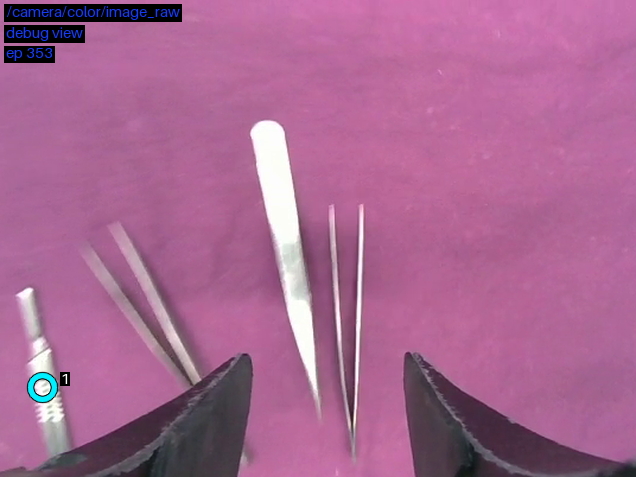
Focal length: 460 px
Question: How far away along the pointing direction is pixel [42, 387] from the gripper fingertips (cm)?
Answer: 2.5

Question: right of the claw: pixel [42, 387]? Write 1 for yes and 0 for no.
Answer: 0

